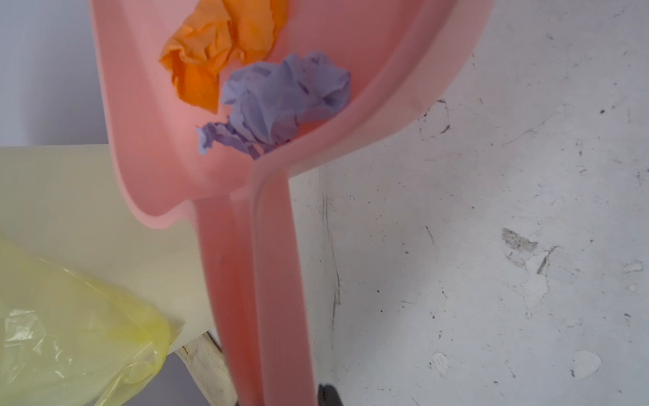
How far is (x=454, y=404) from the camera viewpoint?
0.812 feet

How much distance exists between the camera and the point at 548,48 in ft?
0.600

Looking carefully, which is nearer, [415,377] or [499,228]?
[499,228]

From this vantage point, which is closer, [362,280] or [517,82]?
[517,82]

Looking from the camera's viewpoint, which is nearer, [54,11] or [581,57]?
[581,57]

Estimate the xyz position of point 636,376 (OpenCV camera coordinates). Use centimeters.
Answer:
(15.9, 8.4, 18.1)

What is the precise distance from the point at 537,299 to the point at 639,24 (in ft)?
0.434

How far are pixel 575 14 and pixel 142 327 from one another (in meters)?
0.315

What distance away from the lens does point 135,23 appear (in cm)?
12.5

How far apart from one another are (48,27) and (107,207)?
317 millimetres

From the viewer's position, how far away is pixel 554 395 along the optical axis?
205mm

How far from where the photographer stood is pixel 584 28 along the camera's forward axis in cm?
17.4

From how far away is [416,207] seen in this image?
24.1cm

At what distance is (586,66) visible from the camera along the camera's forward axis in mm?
175

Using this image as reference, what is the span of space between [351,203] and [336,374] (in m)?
0.167

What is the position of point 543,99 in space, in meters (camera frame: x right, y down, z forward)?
(0.113, -0.050, 0.187)

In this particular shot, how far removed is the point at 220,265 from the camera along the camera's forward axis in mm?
73
